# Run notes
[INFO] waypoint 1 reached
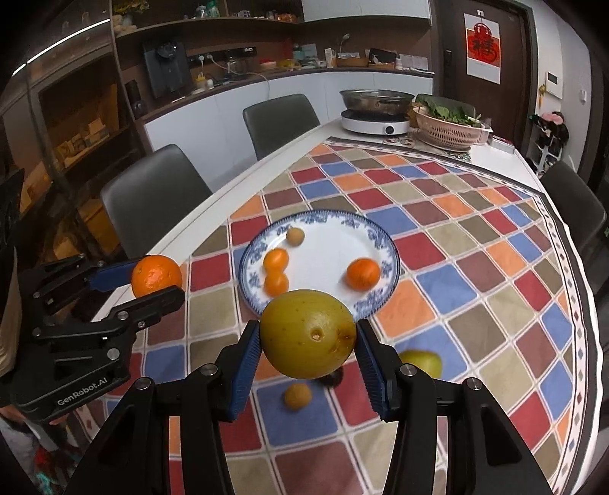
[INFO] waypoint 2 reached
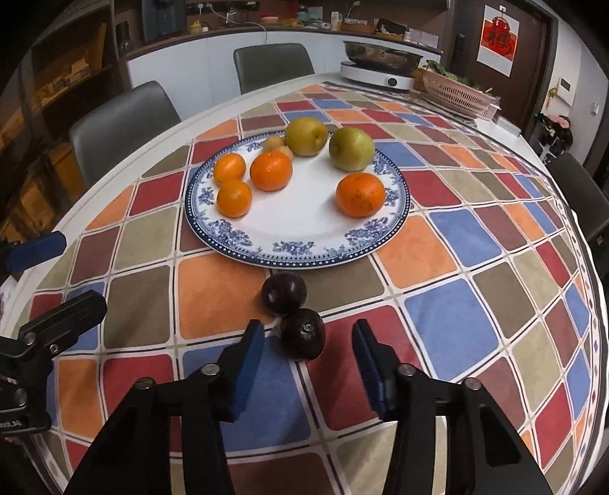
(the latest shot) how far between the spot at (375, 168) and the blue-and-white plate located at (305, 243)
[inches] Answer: 5.3 inches.
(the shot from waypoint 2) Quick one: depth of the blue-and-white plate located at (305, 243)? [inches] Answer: 6.7 inches.
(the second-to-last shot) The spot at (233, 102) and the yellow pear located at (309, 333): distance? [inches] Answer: 50.2 inches.
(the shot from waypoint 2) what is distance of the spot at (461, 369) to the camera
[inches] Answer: 4.9 inches.
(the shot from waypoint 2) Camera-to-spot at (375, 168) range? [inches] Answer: 9.3 inches.
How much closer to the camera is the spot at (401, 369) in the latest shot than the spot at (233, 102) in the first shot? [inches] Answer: 34.9 inches.
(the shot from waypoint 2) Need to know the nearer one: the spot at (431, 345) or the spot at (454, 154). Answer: The spot at (431, 345).
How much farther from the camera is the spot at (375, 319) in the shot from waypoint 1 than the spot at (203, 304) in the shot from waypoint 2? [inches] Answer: 4.3 inches.
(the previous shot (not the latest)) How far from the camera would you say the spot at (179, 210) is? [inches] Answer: 29.8 inches.
